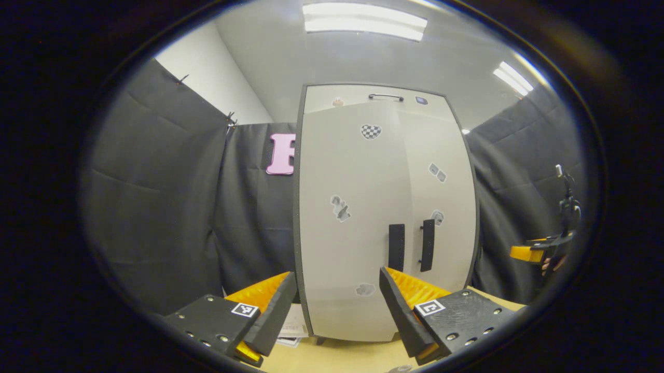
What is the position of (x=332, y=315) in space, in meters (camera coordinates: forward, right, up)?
(0.355, 0.002, -0.419)

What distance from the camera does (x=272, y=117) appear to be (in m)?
2.801

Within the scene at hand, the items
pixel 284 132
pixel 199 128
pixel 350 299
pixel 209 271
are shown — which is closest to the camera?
pixel 350 299

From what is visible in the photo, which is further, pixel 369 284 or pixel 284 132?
pixel 284 132

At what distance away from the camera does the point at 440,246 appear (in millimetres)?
400

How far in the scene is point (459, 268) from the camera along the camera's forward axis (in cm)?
38.3

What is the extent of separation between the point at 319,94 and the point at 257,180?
75.1 cm

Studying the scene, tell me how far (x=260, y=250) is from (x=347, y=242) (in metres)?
0.737

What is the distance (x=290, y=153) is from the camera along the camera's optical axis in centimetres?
110.8

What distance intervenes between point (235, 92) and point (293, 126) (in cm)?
129.5

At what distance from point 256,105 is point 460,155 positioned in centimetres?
270.4

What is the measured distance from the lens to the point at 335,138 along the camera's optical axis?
43.1 cm

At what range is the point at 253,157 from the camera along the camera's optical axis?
104.9 cm

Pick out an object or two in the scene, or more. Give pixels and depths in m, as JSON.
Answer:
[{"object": "grey cabinet", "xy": [384, 98], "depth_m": 0.482}]

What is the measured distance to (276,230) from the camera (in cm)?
94.2

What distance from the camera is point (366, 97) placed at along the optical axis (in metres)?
0.488

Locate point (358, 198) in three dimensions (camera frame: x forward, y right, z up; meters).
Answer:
(0.400, 0.065, -0.022)

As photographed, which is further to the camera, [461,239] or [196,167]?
[196,167]
